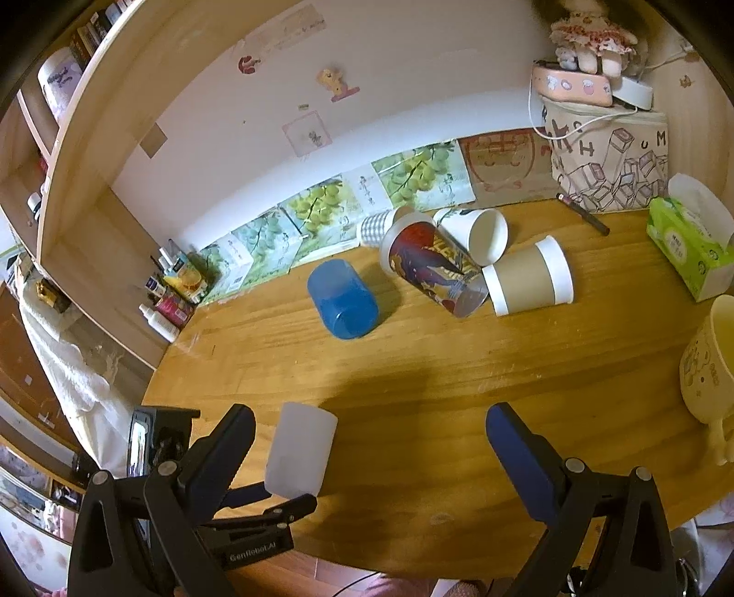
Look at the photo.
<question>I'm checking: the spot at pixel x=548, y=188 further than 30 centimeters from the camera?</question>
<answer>yes</answer>
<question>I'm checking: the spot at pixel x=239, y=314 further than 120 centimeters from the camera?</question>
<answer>no</answer>
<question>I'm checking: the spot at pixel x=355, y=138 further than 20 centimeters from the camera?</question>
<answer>yes</answer>
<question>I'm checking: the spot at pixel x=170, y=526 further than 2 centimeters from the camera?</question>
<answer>yes</answer>
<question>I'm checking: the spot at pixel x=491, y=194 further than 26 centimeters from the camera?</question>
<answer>yes</answer>
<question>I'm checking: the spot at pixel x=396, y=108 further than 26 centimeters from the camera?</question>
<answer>yes</answer>
